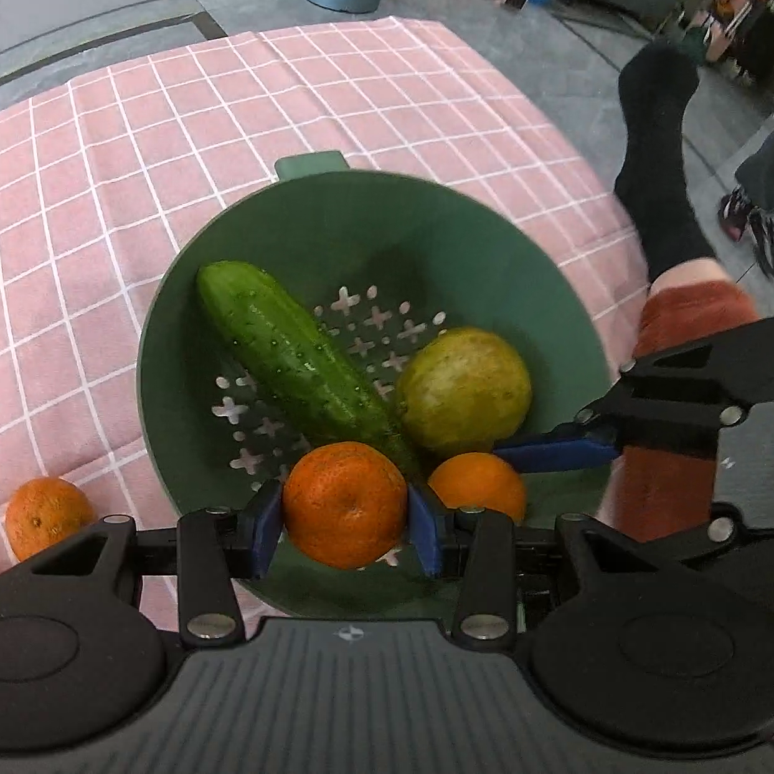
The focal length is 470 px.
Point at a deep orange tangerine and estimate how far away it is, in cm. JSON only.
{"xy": [345, 504], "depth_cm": 13.6}
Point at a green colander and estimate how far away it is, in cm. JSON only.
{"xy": [335, 214], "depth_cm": 21.1}
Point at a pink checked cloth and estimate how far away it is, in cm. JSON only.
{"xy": [37, 245], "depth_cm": 23.7}
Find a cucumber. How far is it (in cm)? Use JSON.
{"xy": [292, 354], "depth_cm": 17.9}
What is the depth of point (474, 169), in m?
0.33
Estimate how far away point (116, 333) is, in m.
0.23
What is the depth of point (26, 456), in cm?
19.5
